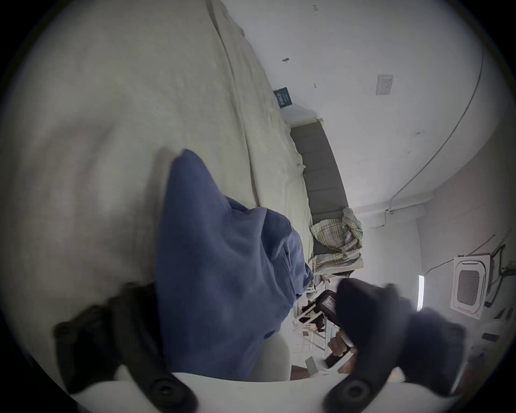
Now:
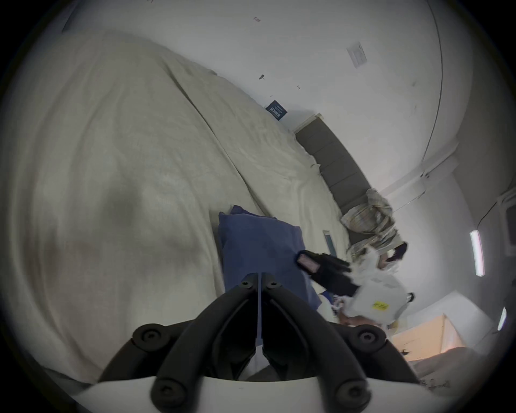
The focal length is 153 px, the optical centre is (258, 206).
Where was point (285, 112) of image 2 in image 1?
[290, 103]
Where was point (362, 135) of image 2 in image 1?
[350, 155]
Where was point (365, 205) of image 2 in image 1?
[338, 221]
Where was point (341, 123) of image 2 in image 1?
[336, 135]
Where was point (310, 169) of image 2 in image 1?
[296, 167]
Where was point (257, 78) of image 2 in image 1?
[280, 59]
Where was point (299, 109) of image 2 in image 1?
[304, 106]
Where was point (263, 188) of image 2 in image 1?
[262, 171]
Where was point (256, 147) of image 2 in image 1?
[263, 122]
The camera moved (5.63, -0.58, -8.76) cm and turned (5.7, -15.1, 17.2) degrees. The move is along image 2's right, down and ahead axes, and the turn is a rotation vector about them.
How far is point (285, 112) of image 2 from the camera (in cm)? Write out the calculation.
Match in image 1: (290, 103)
Lens distortion: too large to triangulate
Depth by eye ≈ 113.4 cm
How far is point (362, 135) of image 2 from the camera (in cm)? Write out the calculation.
Match in image 1: (350, 155)
Lens distortion: too large to triangulate
Depth by eye ≈ 152.7 cm
